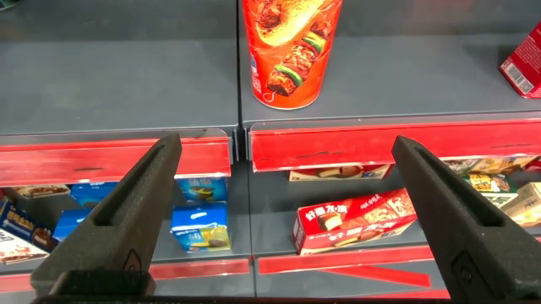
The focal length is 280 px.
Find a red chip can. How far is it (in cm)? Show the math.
Position in the image: (291, 51)
Endpoints: (249, 54), (329, 54)
Apparent size = 329 - 249 = 80 px
Actual size ≈ 6.1 cm
Distance = focal length * actual size / apparent size = 280 * 6.1 / 80 = 21.4 cm
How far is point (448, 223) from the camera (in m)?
0.086
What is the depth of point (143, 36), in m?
0.311
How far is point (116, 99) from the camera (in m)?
0.254
